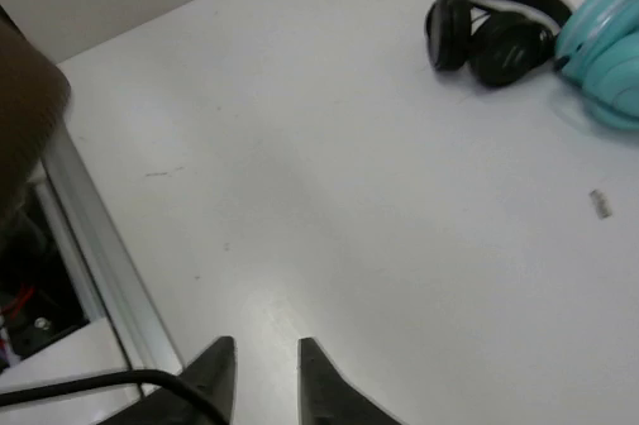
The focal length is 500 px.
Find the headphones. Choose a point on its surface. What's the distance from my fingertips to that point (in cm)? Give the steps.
Where the fingertips would meet: at (264, 348), depth ≈ 14.9 cm
Headphones: at (510, 44), depth ≈ 48.0 cm
Ahead = object depth - fingertip depth = 48.0 - 14.9 = 33.1 cm
Right of the fingertips ≈ 22.7 cm
Down from the fingertips ≈ -25.4 cm
Straight-line distance = sqrt(ahead^2 + right^2 + down^2) = sqrt(33.1^2 + 22.7^2 + (-25.4)^2) = 47.5 cm
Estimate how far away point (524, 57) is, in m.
0.49
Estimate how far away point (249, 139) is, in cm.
53.0
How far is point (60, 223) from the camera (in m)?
0.51
